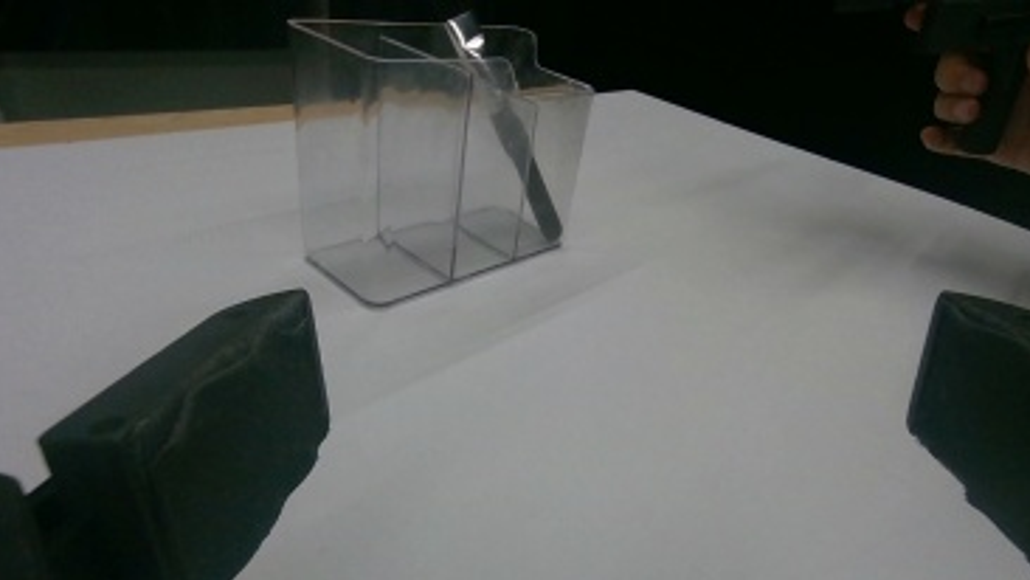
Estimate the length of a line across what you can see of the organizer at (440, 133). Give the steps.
Physical size: about 13.2 cm
Opposite edges: (299, 163), (578, 163)
Size in pixels = 578 - 299 = 279 px
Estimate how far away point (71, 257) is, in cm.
25.6
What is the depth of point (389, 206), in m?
0.244
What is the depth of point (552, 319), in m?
0.284
